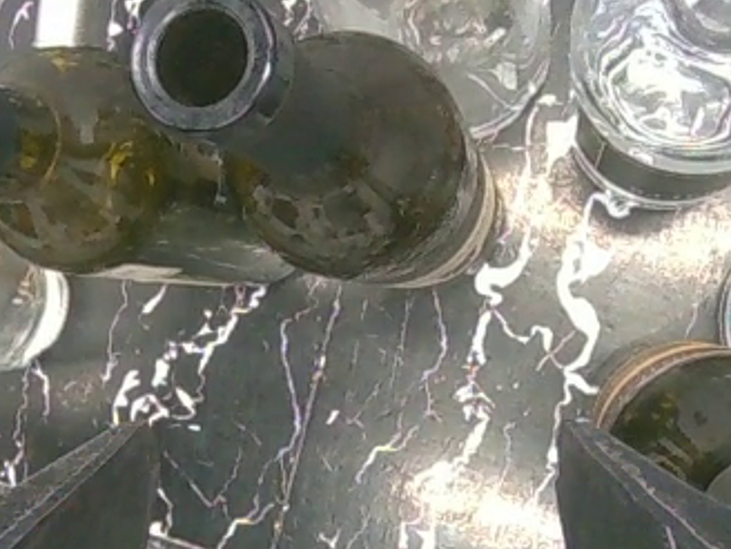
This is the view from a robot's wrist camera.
Which horizontal direction in the image must a gripper holding the wine bottle at pixel x=85, y=188 go to deliver it to the dark bottle at pixel x=357, y=175, right or left?
Options: left | right
right
Which way do you tap the wine bottle at pixel x=85, y=188, left or right in this view, to open the gap between it and the dark bottle at pixel x=357, y=175?
Options: left | right
left
